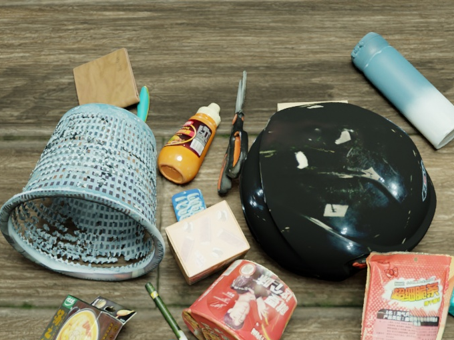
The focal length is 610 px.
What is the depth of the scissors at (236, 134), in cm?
98.1
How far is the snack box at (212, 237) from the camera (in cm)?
87.2
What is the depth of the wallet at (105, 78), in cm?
102.4
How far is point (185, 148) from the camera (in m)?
0.94
